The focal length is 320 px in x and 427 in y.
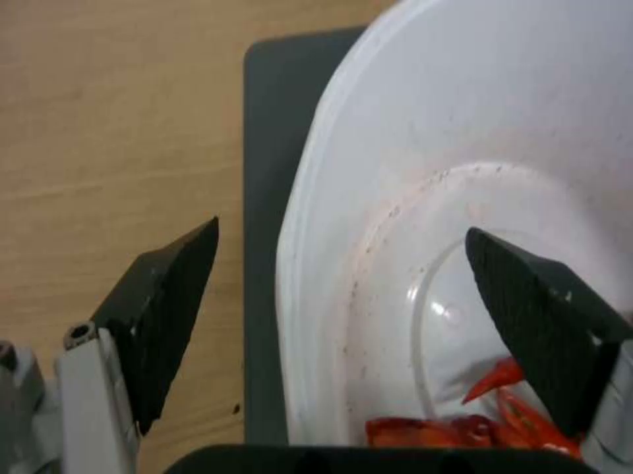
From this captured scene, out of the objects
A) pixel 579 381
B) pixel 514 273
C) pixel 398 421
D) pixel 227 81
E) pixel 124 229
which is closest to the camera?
pixel 579 381

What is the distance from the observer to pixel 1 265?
0.724ft

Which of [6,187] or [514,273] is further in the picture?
[6,187]

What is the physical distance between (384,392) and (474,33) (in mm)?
137

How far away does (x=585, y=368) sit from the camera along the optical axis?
0.075m

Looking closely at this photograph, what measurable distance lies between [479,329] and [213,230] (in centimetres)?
14.8

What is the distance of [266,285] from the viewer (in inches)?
7.95

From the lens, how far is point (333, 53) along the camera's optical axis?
273mm

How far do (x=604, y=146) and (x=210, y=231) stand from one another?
0.650 ft

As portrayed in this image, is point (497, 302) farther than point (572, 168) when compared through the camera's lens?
No

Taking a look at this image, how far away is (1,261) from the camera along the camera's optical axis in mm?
222

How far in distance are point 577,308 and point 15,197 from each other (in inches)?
13.33

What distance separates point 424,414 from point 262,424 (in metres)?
0.086

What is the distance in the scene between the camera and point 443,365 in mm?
173

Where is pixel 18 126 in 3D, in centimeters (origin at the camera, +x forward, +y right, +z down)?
(26.8, -25.3, -7.0)

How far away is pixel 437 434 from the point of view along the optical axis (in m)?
0.149

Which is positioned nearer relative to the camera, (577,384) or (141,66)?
(577,384)

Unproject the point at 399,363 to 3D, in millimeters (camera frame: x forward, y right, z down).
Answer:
(173, 45, 52)

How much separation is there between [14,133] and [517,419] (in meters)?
0.391

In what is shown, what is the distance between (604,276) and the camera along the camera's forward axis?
18.0cm

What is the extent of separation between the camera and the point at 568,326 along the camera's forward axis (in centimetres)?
8.0

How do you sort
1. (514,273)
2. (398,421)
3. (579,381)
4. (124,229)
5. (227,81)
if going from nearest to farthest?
(579,381)
(514,273)
(398,421)
(124,229)
(227,81)

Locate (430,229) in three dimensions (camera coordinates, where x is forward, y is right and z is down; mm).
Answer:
(193, 68, -3)
